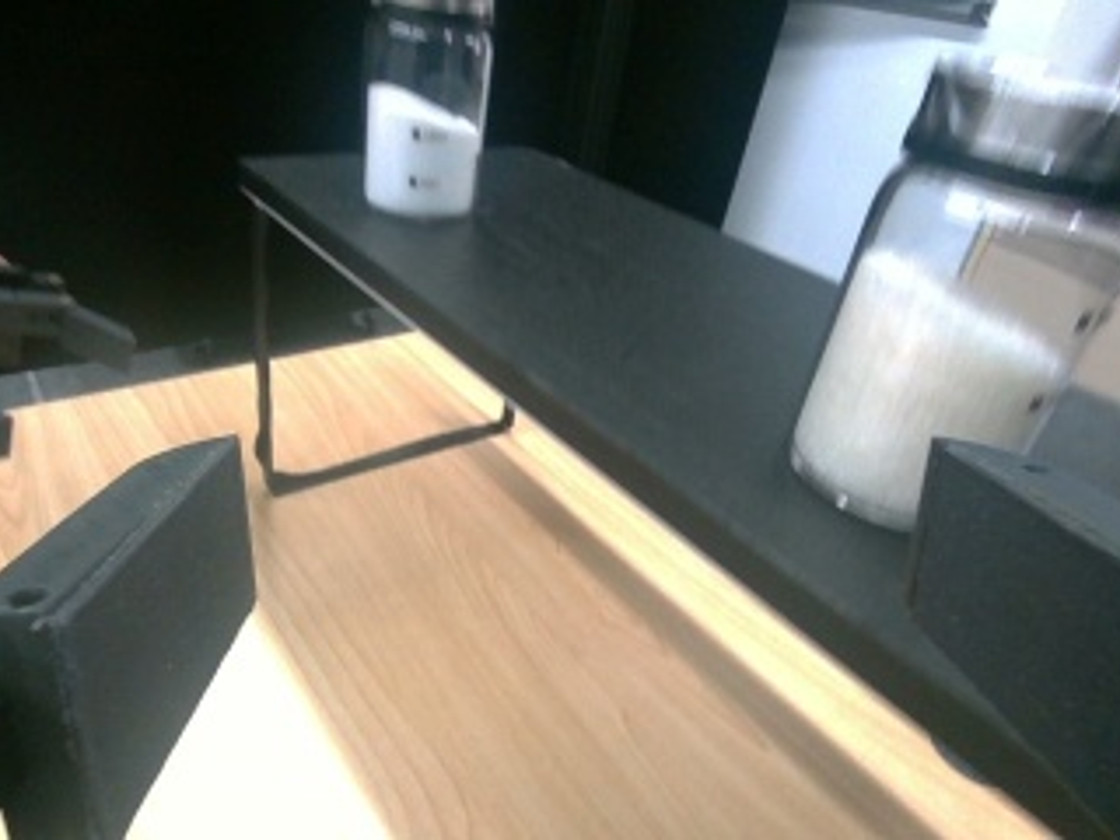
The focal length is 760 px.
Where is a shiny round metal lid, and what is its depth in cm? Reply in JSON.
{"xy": [1097, 141], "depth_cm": 18.2}
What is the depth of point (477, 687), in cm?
46.1
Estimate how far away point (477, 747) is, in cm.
42.2
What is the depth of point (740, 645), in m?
0.531
